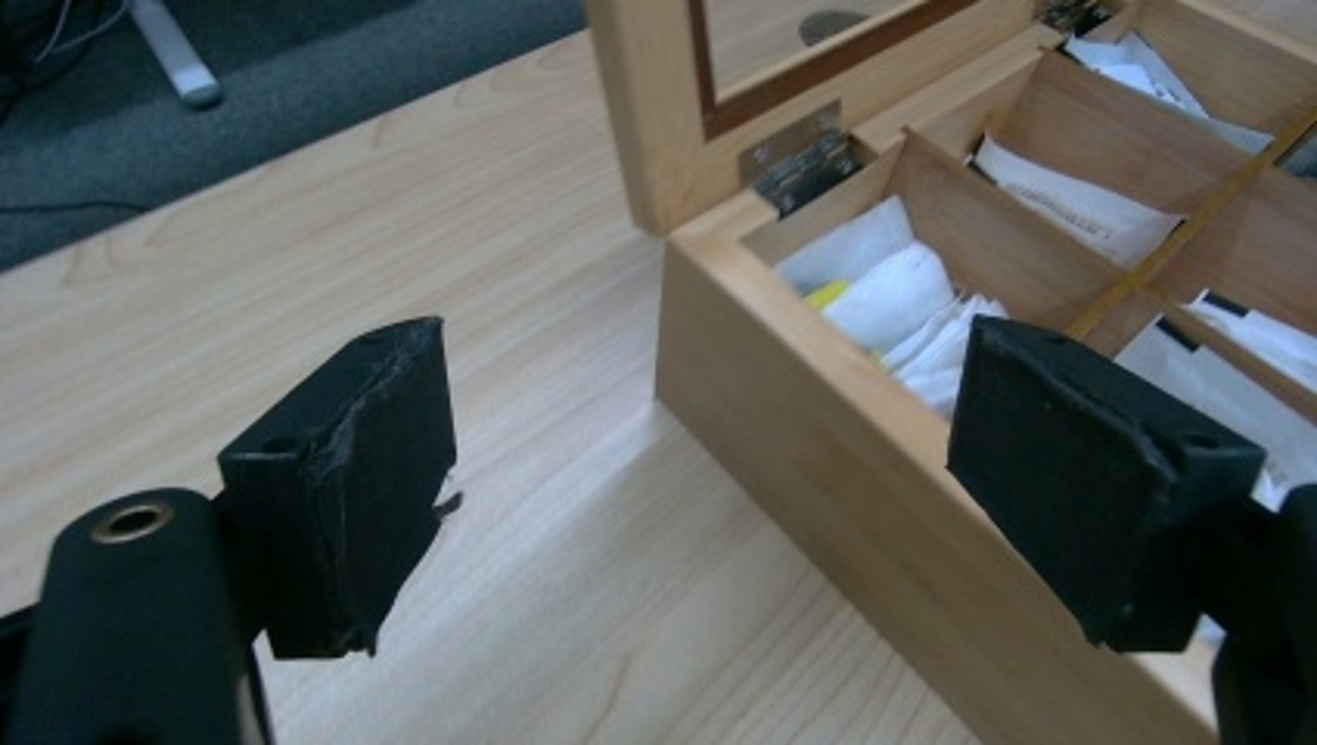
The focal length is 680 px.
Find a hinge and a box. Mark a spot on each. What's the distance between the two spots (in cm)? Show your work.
Hinge: pixel (802, 162), depth ~ 18.0 cm
Box: pixel (939, 76), depth ~ 20.3 cm
Offset across the image ~ 5.7 cm
Depth offset = 20.3 - 18.0 = 2.3 cm
Straight-line distance = sqrt(offset across the image**2 + depth offset**2) = sqrt(5.7**2 + 2.3**2) = 6.1 cm
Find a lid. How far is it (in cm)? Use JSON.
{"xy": [706, 97], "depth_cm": 15.5}
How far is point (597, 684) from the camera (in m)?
0.17
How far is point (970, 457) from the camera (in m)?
0.10
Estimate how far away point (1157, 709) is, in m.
0.12
